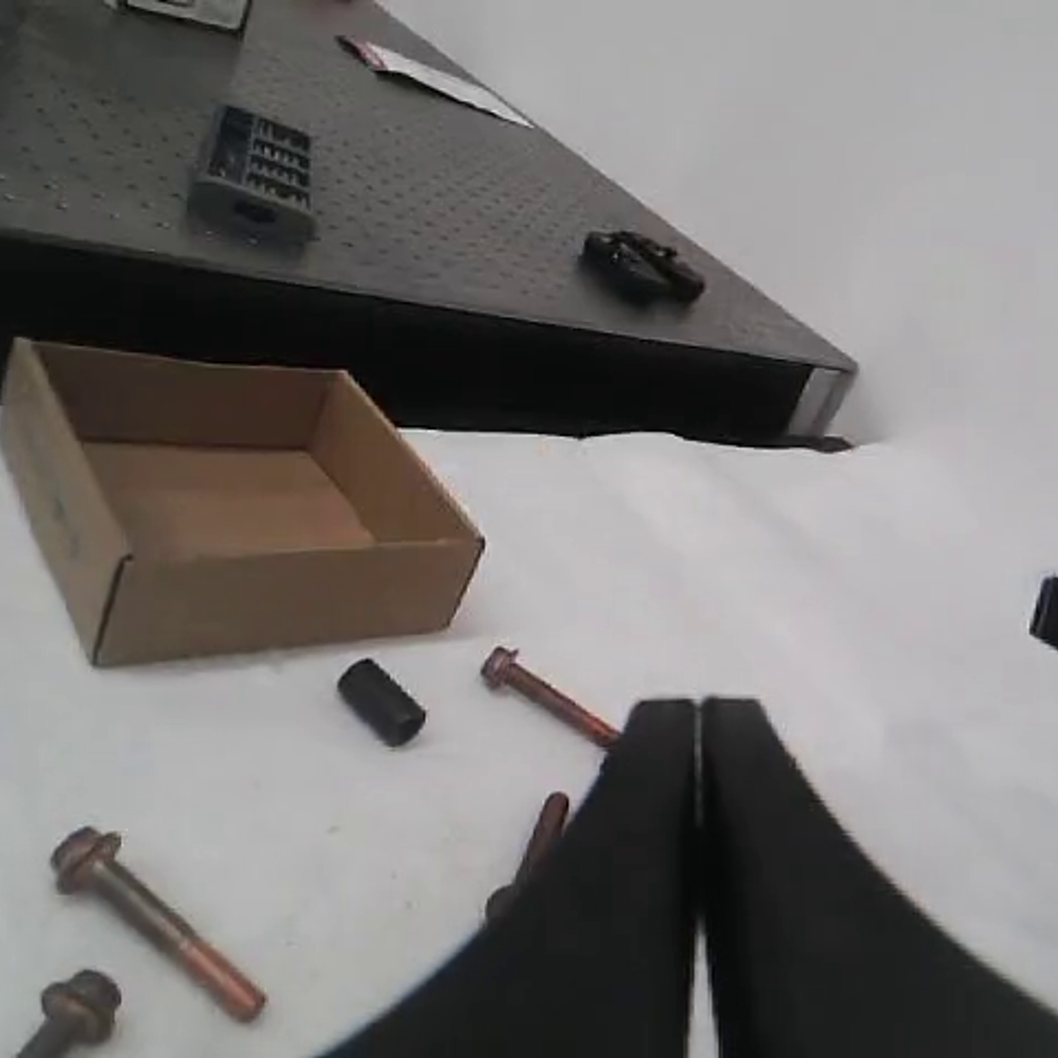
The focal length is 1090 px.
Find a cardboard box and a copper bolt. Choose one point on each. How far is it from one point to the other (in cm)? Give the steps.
Cardboard box: at (221, 508), depth ≈ 49.7 cm
Copper bolt: at (82, 860), depth ≈ 31.0 cm
Offset across the image ≈ 10.3 cm
Depth offset = 49.7 - 31.0 = 18.7 cm
Total distance = √(offset across the image² + depth offset²) = √(10.3² + 18.7²) = 21.3 cm
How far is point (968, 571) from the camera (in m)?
0.839
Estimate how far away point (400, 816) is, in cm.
38.9
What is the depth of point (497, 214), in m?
0.920
